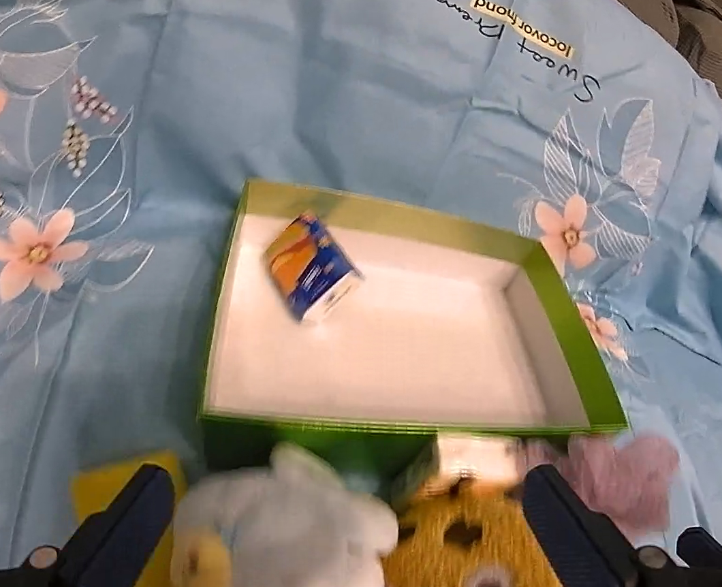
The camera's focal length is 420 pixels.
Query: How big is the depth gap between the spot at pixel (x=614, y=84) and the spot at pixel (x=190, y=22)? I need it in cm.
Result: approx. 5.3 cm
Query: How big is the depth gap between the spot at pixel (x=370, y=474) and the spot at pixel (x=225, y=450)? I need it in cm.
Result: approx. 4.0 cm
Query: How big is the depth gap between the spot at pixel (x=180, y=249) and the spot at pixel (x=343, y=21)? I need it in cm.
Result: approx. 4.7 cm
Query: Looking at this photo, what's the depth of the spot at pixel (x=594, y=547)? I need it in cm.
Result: approx. 6.3 cm
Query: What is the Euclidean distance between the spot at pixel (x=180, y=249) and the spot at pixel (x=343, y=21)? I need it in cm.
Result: approx. 23.1 cm
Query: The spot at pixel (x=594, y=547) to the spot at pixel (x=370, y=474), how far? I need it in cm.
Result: approx. 19.5 cm
